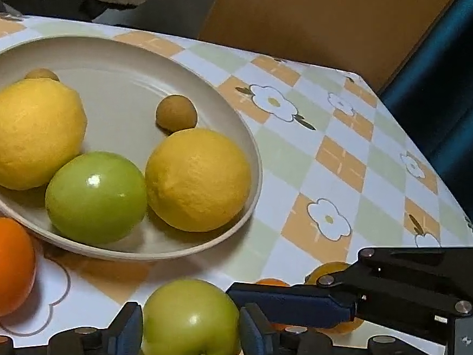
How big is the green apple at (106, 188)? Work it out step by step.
True span ≈ 4.7 cm
Endpoints: (62, 233), (132, 163)
Span in pixels = √((132 - 62)² + (233 - 163)²) = 99 px
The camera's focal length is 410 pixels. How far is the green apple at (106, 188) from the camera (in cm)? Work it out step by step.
Distance = focal length × true span / span in pixels = 410 × 4.7 / 99 = 19.5 cm
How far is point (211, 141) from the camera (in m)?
0.213
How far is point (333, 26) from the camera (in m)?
0.548
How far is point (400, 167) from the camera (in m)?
0.423
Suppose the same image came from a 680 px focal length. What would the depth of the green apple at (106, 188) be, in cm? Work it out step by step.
Distance = focal length × true span / span in pixels = 680 × 4.7 / 99 = 32.3 cm
